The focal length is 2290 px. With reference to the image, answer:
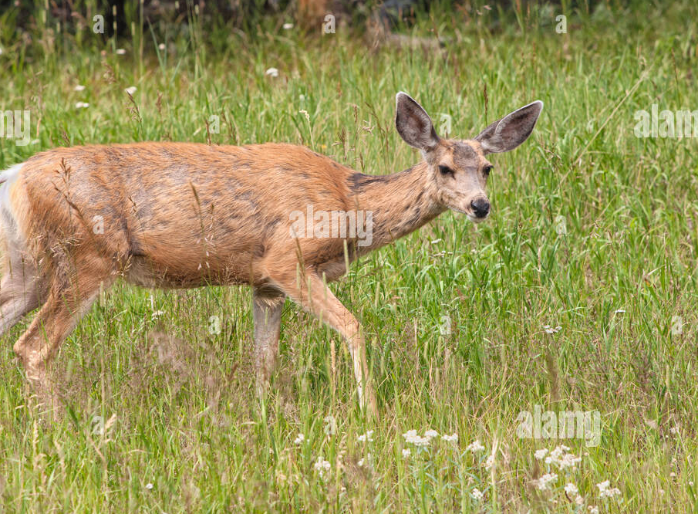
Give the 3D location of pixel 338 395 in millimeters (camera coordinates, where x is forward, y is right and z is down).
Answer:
(9507, -45, 575)

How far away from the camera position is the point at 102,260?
10.0 m

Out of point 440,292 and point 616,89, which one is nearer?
point 440,292

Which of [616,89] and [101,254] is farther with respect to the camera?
[616,89]

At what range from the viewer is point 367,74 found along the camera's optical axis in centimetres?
1525

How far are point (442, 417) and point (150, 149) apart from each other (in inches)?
89.0

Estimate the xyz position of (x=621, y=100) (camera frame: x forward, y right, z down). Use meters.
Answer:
(13.91, 1.65, -0.95)

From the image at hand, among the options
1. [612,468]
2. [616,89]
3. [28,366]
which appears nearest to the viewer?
[612,468]

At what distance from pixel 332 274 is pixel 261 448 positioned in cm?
210

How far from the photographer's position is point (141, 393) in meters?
9.09

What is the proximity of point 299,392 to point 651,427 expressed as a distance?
1586 mm

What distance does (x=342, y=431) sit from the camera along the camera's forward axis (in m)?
8.78

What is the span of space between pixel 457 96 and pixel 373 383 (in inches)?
181

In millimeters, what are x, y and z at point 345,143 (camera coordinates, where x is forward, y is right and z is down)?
(12877, -22, -640)

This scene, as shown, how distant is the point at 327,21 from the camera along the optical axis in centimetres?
1582

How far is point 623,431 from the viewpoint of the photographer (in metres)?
8.78

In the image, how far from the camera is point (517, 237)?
1195 centimetres

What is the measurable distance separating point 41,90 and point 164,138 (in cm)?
99

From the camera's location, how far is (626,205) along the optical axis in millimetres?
12646

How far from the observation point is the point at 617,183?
12.9 metres

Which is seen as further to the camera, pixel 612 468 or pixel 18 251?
pixel 18 251

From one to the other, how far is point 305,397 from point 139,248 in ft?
4.48

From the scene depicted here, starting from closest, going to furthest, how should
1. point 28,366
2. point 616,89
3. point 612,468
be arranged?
point 612,468
point 28,366
point 616,89
